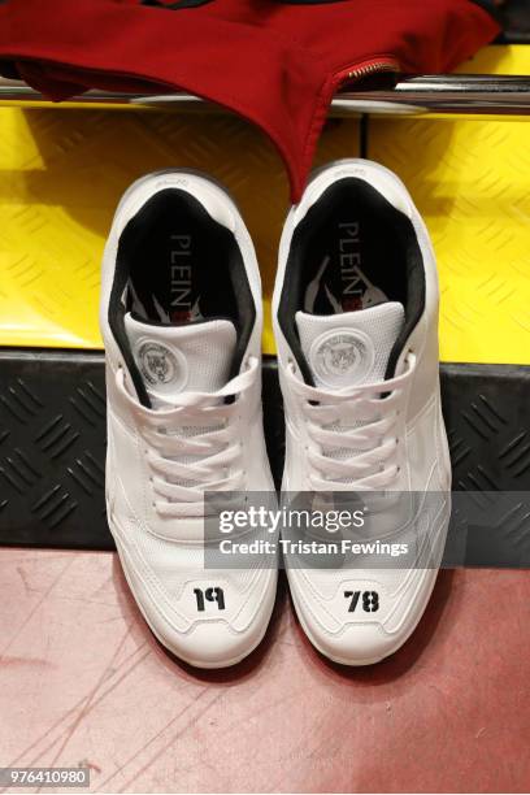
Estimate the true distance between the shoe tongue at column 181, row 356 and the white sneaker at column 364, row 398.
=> ~10.9 centimetres
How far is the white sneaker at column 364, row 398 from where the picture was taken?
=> I'd estimate 72.0 centimetres.
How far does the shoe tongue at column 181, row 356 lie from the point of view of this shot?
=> 72.2 centimetres or so.
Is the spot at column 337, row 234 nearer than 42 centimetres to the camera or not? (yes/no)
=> no
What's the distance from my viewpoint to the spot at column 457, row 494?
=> I'd say 79.9 centimetres.
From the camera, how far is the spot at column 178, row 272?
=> I'd estimate 77.5 centimetres.
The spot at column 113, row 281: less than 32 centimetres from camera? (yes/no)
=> no
